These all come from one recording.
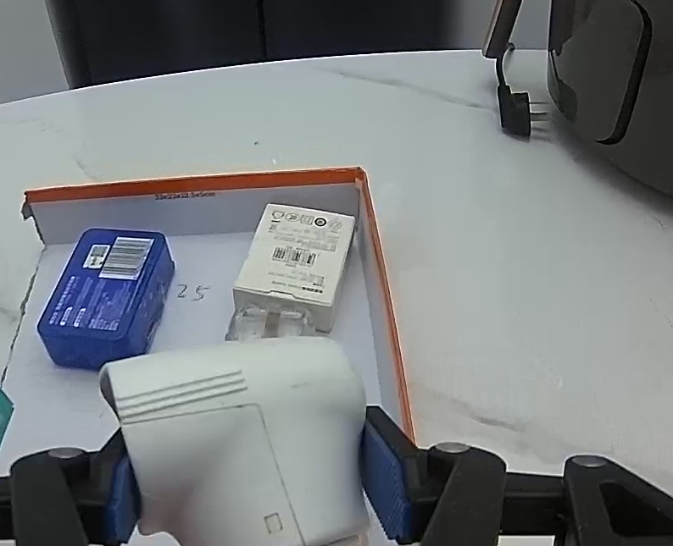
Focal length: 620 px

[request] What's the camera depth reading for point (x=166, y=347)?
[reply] Roughly 0.361 meters.
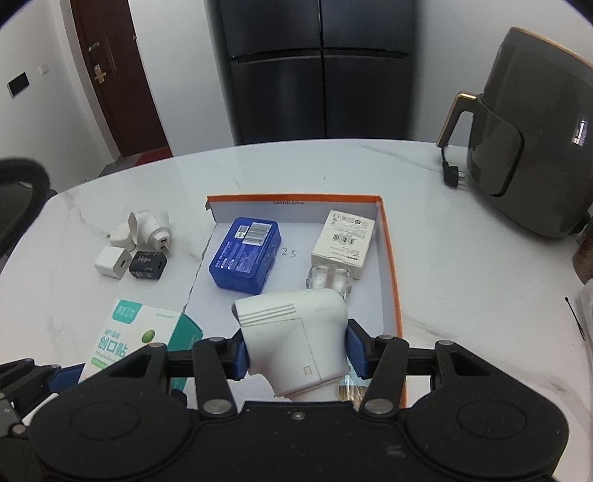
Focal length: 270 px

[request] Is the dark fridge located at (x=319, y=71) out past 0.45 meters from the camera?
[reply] Yes.
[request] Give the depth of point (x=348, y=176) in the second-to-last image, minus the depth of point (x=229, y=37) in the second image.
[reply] -0.470 meters.
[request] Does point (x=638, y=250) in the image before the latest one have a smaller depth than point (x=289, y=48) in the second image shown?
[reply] Yes.
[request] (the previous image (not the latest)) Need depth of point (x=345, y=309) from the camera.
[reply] Roughly 0.381 meters.
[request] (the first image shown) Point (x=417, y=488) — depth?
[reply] Roughly 0.100 meters.
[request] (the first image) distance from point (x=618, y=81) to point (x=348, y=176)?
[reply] Roughly 0.214 meters.
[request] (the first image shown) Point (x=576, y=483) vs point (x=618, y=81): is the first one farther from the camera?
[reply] No.
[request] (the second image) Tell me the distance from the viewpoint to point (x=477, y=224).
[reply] Roughly 0.355 meters.
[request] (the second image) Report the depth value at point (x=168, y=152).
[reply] Roughly 2.056 meters.
